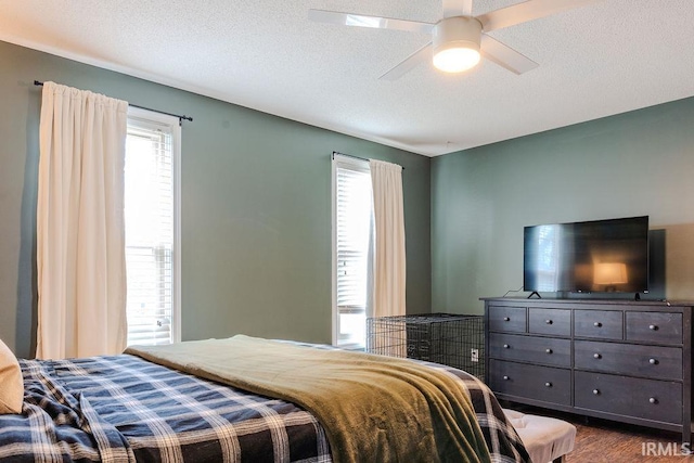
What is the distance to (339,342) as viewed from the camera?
4719mm

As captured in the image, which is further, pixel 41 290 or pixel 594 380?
pixel 594 380

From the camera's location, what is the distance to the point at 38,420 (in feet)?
4.25

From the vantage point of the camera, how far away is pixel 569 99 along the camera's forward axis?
392cm

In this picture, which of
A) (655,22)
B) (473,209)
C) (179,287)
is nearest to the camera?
(655,22)

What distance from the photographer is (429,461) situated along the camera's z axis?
1.56 meters

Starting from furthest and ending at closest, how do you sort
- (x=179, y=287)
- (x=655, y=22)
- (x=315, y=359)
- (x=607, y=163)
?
(x=607, y=163) > (x=179, y=287) > (x=655, y=22) > (x=315, y=359)

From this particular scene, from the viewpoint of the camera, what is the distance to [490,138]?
5.09 m

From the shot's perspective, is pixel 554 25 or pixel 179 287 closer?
pixel 554 25

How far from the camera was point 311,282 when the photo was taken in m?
4.50

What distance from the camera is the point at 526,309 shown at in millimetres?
4211

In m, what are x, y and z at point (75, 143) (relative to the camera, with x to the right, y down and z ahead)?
(-1.70, -0.55, 3.12)

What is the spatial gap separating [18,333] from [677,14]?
13.3 feet

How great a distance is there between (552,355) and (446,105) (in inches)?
86.3

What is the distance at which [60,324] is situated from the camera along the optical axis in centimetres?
296

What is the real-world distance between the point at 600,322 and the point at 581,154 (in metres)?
1.61

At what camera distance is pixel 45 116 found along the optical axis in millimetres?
3006

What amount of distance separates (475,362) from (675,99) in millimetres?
2974

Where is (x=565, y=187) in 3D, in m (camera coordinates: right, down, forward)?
(2.03, -0.41, 4.65)

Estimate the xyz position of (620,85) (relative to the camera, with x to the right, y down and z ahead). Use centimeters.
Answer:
(199, -106, 363)

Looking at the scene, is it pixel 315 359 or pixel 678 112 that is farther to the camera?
pixel 678 112

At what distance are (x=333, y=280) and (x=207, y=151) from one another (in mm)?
1648

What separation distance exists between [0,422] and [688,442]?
12.7 ft
